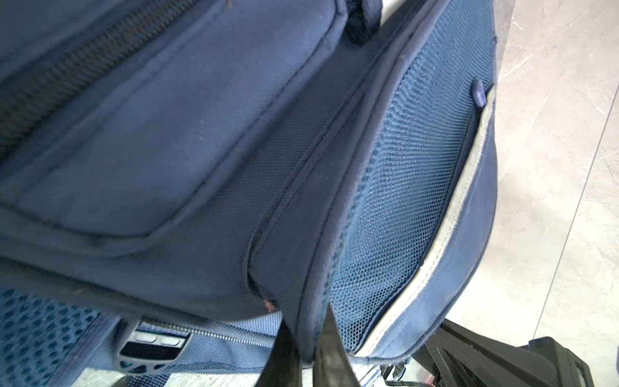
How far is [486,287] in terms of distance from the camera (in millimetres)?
633

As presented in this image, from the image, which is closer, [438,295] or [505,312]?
[438,295]

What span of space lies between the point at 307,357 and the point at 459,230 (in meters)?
0.118

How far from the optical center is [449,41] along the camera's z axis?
9.6 centimetres

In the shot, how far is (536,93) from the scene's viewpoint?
1.630 feet

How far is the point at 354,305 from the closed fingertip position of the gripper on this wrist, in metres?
0.026

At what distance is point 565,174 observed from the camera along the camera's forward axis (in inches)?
19.04

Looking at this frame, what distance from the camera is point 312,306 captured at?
2.67 inches

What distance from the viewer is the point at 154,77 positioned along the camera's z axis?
2.51 inches

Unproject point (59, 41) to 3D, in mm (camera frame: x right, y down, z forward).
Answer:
(-65, -35, 56)

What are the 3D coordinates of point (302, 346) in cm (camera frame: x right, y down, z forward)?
(-0.2, 4.9, 7.0)

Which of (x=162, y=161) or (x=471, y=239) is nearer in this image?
(x=162, y=161)

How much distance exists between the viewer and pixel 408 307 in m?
0.118

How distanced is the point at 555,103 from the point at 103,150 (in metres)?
0.752

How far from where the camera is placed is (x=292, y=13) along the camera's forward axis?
72 millimetres

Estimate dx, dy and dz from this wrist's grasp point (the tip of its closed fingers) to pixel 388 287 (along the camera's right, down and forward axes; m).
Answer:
(0.042, -0.001, 0.019)

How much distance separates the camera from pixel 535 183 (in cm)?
52.2

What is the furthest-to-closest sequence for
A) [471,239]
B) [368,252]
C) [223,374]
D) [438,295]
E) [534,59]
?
[534,59] > [223,374] > [471,239] > [438,295] > [368,252]

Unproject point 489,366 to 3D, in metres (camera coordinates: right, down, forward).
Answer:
(0.127, 0.119, 0.152)

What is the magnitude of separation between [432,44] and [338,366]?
0.109 metres

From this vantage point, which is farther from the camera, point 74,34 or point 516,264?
point 516,264

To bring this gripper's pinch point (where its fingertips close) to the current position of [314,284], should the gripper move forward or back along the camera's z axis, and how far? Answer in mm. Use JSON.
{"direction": "back", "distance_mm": 25}

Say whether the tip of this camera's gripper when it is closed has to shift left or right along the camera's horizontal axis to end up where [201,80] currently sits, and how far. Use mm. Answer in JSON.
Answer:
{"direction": "left", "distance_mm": 33}

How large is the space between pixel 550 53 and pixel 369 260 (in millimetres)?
687

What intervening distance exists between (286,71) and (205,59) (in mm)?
25

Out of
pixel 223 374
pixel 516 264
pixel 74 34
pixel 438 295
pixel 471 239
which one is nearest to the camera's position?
pixel 74 34
